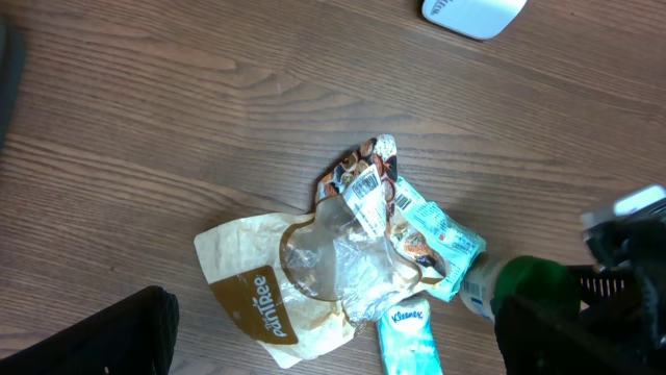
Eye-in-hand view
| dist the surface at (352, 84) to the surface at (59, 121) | 27.6 cm |
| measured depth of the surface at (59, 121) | 30.4 cm |
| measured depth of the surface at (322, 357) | 32.4 cm |
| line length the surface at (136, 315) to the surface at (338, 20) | 34.4 cm |
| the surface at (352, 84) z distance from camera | 34.8 cm |
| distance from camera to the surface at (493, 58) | 37.7 cm |
